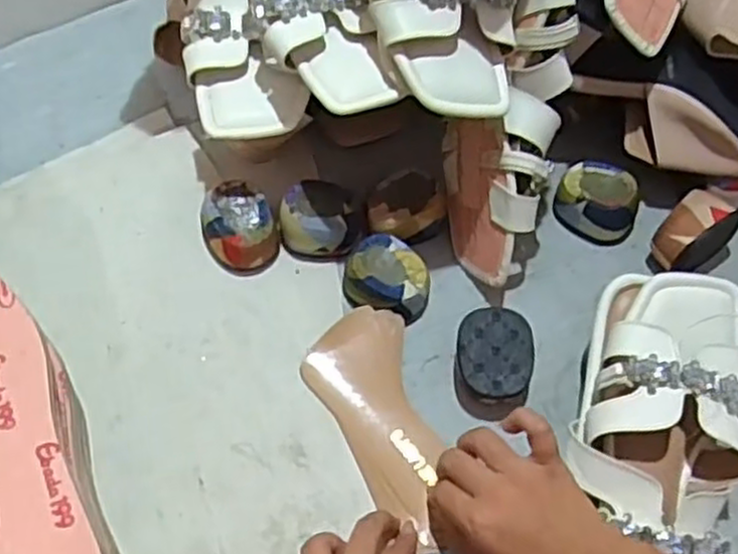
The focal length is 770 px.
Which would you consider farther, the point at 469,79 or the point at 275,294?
the point at 275,294

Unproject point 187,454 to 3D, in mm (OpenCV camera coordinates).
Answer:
(-118, 116, 509)

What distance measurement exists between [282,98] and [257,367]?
0.604ft

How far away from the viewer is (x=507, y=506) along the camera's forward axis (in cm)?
42.3

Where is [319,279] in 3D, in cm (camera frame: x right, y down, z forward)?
(-3.6, 0.2, 57.3)

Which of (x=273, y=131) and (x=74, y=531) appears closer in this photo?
(x=74, y=531)

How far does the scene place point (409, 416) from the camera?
20.43 inches

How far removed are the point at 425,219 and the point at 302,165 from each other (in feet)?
0.375

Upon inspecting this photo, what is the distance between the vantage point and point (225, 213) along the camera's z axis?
0.548 meters

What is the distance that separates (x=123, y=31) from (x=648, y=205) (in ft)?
1.520

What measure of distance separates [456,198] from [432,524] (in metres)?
0.229

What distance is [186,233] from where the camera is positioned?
57.7cm

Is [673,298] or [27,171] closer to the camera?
[673,298]

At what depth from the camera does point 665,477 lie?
0.472m

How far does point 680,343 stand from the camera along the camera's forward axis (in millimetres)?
471

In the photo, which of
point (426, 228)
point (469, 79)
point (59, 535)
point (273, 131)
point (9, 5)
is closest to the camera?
point (59, 535)

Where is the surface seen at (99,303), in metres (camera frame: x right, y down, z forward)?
(-0.192, 0.019, 0.557)

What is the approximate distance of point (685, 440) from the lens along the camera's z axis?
1.554 feet

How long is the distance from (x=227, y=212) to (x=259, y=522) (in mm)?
211

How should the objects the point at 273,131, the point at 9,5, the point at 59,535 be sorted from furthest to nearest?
the point at 9,5 → the point at 273,131 → the point at 59,535

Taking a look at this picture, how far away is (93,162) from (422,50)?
0.293 meters

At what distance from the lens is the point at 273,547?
18.94 inches

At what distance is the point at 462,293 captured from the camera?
572mm
